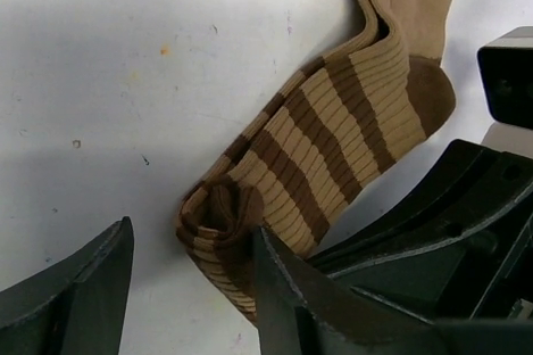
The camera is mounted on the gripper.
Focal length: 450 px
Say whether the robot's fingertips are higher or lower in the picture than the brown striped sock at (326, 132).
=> lower
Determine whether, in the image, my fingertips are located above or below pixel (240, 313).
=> above
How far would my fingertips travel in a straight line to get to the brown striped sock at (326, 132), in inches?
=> 3.2 in
